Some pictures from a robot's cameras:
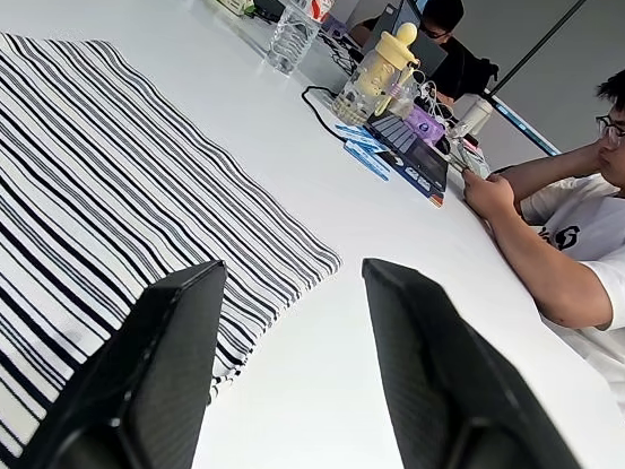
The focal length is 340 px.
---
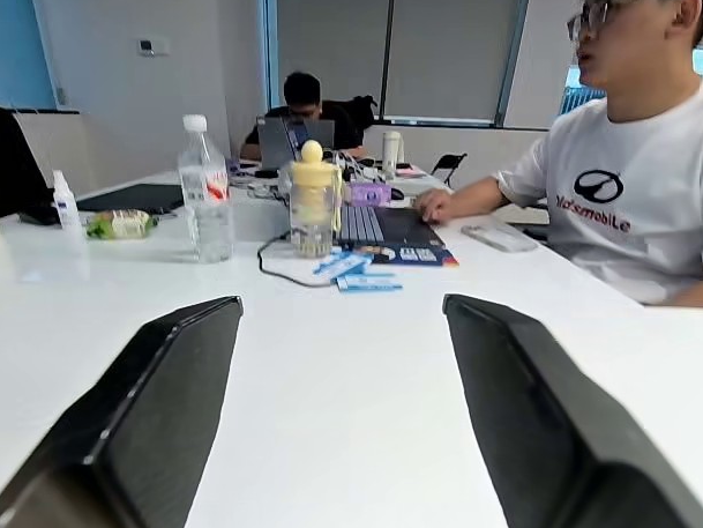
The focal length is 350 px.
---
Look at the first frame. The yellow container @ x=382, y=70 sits 68.6 centimeters from the camera.
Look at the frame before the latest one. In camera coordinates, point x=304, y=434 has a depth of 19.9 centimeters.
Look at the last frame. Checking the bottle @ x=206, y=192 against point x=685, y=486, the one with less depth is point x=685, y=486.
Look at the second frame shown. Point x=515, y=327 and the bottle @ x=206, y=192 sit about 57.5 centimeters from each other.
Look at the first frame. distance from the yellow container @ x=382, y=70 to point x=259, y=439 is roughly 68.3 centimeters
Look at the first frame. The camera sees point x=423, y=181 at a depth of 75.4 centimeters.
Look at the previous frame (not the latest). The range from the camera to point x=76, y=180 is 22.0 centimeters.
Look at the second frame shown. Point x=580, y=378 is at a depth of 6.0 centimeters.
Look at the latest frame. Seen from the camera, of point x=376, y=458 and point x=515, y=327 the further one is point x=376, y=458.
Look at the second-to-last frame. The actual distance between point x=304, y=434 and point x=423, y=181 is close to 64.9 centimeters.
